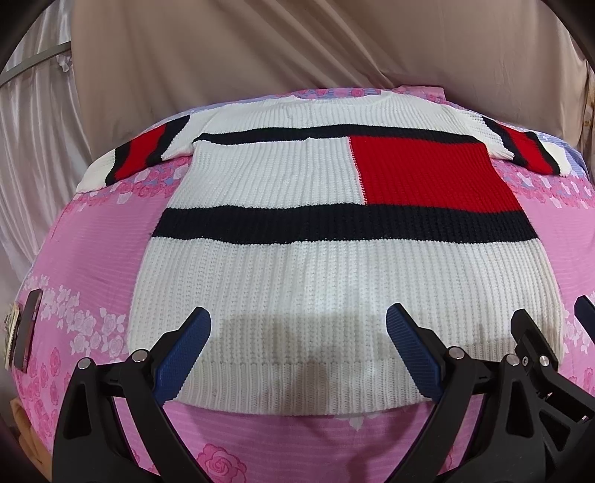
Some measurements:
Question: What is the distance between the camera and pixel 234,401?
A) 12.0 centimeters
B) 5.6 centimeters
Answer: A) 12.0 centimeters

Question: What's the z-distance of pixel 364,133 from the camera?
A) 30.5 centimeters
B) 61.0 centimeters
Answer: A) 30.5 centimeters

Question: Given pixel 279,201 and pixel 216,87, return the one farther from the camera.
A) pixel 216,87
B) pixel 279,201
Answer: A) pixel 216,87

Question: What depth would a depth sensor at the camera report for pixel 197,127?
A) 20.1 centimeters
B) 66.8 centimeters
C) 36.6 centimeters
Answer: C) 36.6 centimeters

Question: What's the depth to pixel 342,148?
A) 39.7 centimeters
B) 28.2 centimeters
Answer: B) 28.2 centimeters

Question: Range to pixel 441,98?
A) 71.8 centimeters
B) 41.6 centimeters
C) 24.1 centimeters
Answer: B) 41.6 centimeters

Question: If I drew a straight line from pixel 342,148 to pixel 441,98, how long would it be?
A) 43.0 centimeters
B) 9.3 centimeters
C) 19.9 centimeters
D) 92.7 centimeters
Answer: A) 43.0 centimeters

